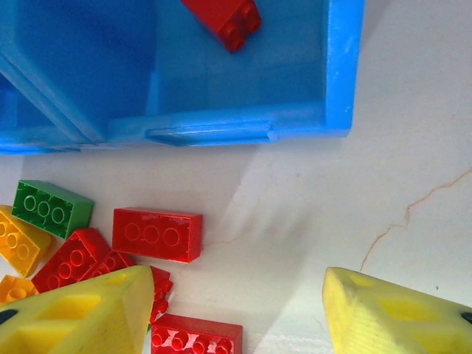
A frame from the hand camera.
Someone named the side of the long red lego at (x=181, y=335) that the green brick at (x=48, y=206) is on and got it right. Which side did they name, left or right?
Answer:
left
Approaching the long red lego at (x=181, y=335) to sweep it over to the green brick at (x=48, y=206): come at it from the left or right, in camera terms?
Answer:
right
